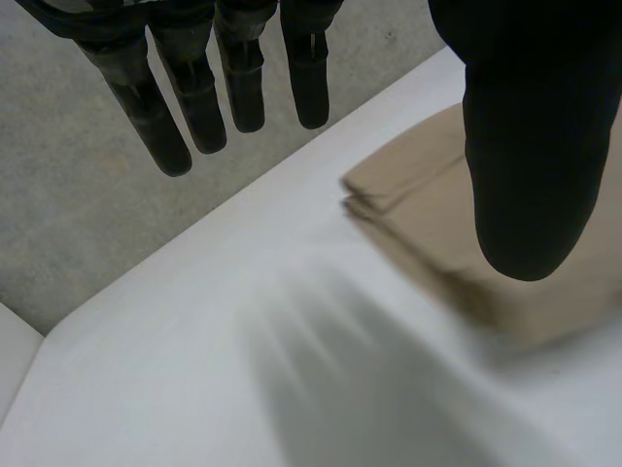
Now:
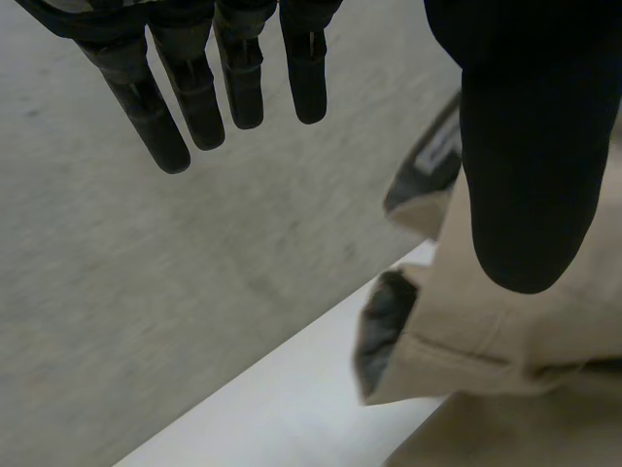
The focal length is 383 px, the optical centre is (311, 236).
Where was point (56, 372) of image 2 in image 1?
[125, 147]
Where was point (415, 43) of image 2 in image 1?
out of view
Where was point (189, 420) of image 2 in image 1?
[245, 193]
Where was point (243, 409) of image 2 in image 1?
[295, 175]
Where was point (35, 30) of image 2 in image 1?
out of view
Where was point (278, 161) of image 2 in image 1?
out of view
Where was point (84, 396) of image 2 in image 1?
[152, 170]
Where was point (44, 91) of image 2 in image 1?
out of view
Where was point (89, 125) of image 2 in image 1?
out of view
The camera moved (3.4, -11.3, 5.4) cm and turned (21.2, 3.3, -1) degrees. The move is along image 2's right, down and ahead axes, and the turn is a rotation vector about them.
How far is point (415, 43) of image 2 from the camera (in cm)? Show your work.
Same point in image 1: out of view, so can't triangulate
Depth ≈ 82.3 cm
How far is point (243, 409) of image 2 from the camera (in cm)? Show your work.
Same point in image 1: (295, 175)
Lens distortion: small
Corrected for the turn = (295, 175) rotated by (-21.2, -3.3, 1) degrees = (272, 318)
Shift in y = 318 - 409 = -91 px
Pixels from centre = 318 - 236 = 82 px
Depth = (focal length · move down - pixels from centre · move ahead) / shift = (383 · (-11.3) - 82 · 5.4) / (-91) = (-4327.9 - 442.8) / (-91) = -4770.7 / (-91) = 52.4 cm
